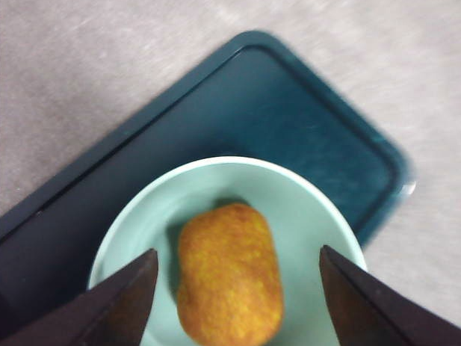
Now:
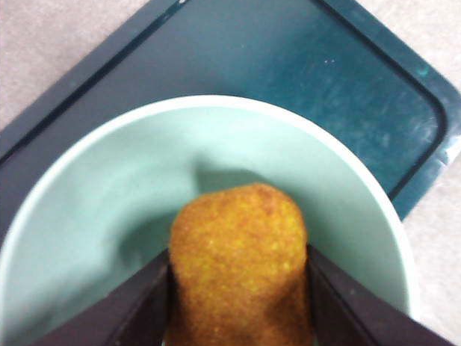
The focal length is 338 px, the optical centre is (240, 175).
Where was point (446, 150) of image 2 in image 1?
[398, 196]
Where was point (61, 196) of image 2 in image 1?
[134, 217]
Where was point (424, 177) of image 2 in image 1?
[382, 214]
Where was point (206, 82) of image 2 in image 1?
[222, 139]
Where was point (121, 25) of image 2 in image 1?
[158, 93]
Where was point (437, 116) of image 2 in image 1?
[390, 170]
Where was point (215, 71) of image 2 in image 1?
[229, 131]
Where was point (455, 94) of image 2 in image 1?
[403, 155]
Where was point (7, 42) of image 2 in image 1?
[67, 101]
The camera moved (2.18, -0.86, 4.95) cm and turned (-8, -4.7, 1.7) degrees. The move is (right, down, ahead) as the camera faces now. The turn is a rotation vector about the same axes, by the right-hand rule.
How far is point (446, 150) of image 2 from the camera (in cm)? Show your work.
In image 1: (398, 196)
Lens distortion: small
Without the rotation = (398, 196) rotated by (8, 4.7, -1.7) degrees = (433, 143)
Disparity in x = 433 - 446 = -13 px
Pixels from centre = 433 - 240 = 193 px
Depth = (focal length * move right - pixels from centre * move ahead) / disparity = (338 * 2.18 - 193 * 4.95) / (-13) = (736.84 - 955.35) / (-13) = -218.51 / (-13) = 16.8 cm
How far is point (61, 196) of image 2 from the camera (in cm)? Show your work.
In image 1: (134, 217)
Lens distortion: small
Without the rotation = (134, 217) rotated by (8, 4.7, -1.7) degrees = (165, 172)
Disparity in x = 165 - 61 = 104 px
Pixels from centre = 165 - 240 = -75 px
Depth = (focal length * move right - pixels from centre * move ahead) / disparity = (338 * 2.18 - (-75) * 4.95) / 104 = (736.84 - (-371.25)) / 104 = 1108.09 / 104 = 10.7 cm
